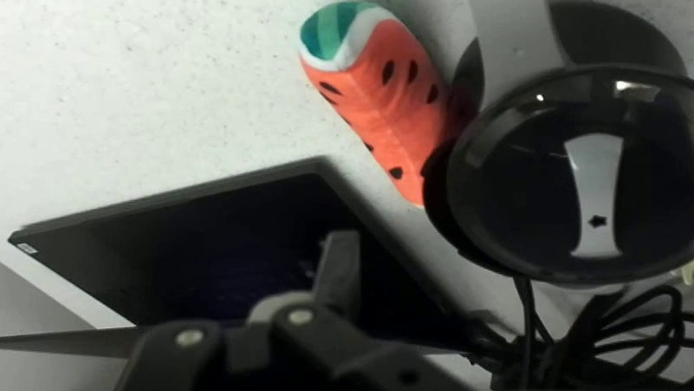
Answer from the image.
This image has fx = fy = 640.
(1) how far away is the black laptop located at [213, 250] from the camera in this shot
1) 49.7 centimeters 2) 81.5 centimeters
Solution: 1) 49.7 centimeters
